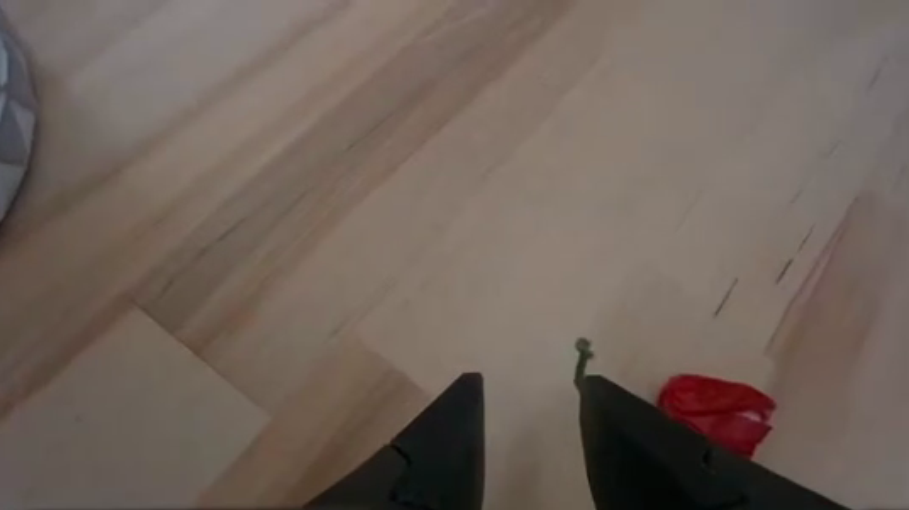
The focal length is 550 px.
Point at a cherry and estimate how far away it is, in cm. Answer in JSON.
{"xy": [716, 412], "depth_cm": 12.6}
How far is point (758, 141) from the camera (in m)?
0.174
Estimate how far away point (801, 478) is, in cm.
13.8
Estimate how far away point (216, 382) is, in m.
0.121
